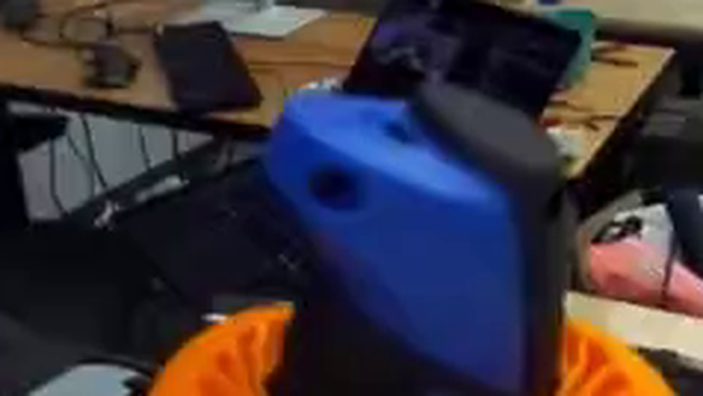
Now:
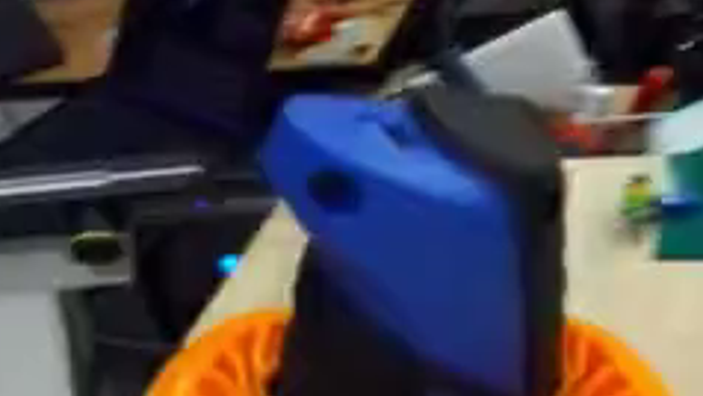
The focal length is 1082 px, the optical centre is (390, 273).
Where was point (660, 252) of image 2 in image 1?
out of view
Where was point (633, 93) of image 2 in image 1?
out of view
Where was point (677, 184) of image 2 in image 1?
out of view
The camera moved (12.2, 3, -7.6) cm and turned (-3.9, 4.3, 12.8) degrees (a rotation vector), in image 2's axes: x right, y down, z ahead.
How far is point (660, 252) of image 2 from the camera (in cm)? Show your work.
Same point in image 1: out of view, so can't triangulate
Depth by eye ≈ 80.1 cm
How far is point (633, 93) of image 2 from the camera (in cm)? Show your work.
Same point in image 1: out of view, so can't triangulate
Depth by eye ≈ 120.8 cm
